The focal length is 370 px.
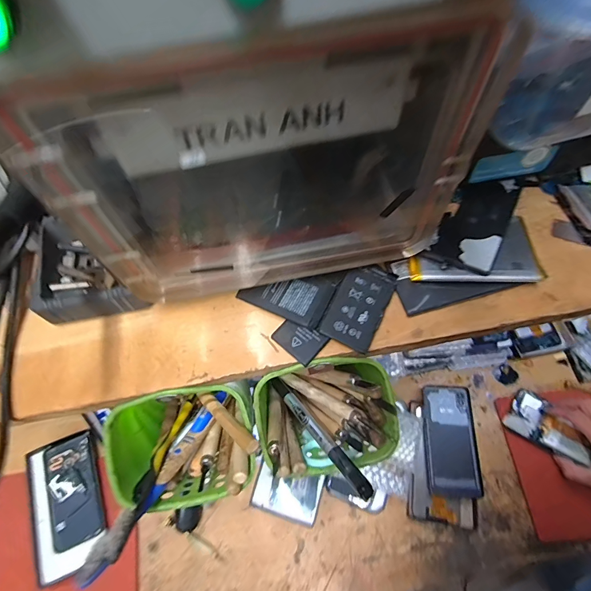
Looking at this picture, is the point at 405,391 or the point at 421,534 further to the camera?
the point at 405,391

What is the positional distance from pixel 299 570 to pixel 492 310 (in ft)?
1.550

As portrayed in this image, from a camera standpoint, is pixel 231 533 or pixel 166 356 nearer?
pixel 166 356

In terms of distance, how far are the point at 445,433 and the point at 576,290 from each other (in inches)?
14.73

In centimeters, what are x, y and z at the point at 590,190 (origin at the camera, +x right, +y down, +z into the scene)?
(24.1, -8.5, 29.9)

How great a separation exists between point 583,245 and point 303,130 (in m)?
0.247

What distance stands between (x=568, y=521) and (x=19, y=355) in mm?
681

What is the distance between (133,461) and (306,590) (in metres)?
0.376

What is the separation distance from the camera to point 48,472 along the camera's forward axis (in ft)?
1.911

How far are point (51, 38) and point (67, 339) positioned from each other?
21.8 cm

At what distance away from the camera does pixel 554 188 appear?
30.5 cm

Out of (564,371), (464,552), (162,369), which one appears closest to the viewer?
(162,369)

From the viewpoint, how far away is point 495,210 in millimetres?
292

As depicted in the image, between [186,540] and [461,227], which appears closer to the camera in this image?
[461,227]

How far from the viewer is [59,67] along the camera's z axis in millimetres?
118

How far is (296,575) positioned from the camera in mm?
516

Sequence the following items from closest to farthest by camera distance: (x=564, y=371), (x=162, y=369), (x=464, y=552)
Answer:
(x=162, y=369), (x=464, y=552), (x=564, y=371)

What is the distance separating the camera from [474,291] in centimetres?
26.9

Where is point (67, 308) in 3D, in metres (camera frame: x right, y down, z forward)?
(-0.161, 0.009, 0.259)

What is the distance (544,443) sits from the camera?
55.0 centimetres

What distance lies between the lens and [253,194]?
0.362 m

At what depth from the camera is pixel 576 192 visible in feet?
0.973

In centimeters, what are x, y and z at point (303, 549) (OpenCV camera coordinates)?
(1.1, 36.5, 52.6)
